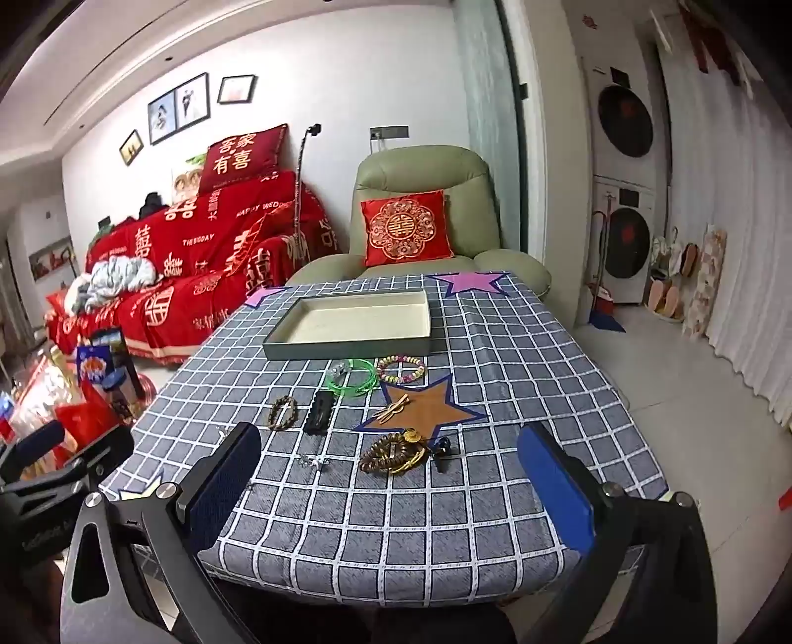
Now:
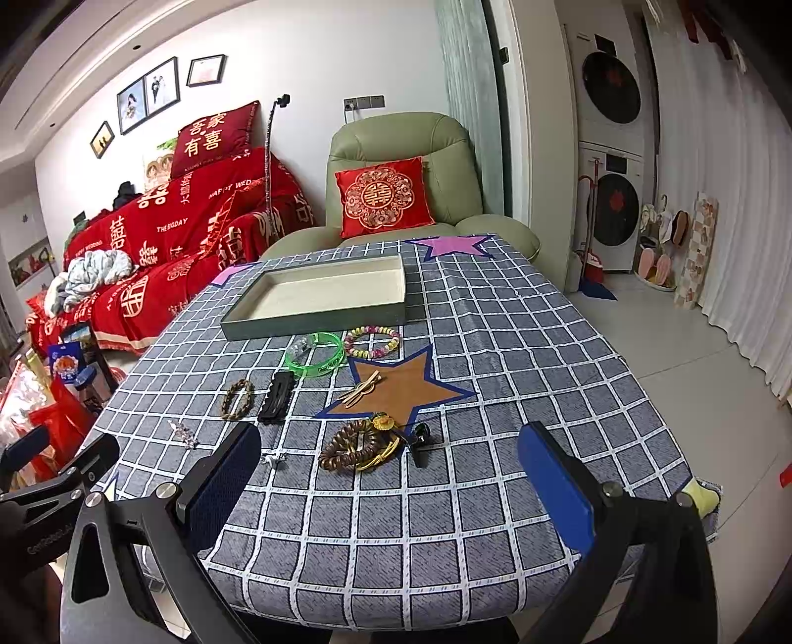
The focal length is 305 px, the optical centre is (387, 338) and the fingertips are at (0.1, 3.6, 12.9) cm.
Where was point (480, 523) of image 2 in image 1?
[488, 516]
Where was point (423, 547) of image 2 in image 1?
[443, 533]
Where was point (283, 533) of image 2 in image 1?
[327, 522]
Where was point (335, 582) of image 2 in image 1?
[371, 560]
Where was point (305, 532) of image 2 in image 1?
[346, 521]
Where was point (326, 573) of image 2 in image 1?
[364, 554]
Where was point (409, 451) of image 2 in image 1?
[432, 459]
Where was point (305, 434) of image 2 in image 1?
[345, 443]
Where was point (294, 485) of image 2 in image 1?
[337, 484]
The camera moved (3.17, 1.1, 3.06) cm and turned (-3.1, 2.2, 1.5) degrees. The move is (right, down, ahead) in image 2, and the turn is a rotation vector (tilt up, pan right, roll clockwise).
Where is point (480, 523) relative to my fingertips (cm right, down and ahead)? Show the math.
Match in image 1: (488, 516)
Lens distortion: too large to triangulate
Estimated depth ≈ 19.3 cm
Right of the camera ≈ 7.1 cm
Down from the camera ≈ 14.0 cm
From the fingertips = (right, down, depth) - fingertips = (7.1, 14.0, 19.3) - (0.1, 3.6, 12.9) = (7.0, 10.4, 6.4) cm
Between the fingers? no
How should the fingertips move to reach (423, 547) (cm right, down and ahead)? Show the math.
Match in image 1: (443, 533)
Lens distortion: too large to triangulate
Estimated depth ≈ 18.4 cm
Right of the camera ≈ 2.6 cm
Down from the camera ≈ 15.3 cm
From the fingertips = (right, down, depth) - fingertips = (2.6, 15.3, 18.4) - (0.1, 3.6, 12.9) = (2.5, 11.7, 5.5) cm
Between the fingers? no
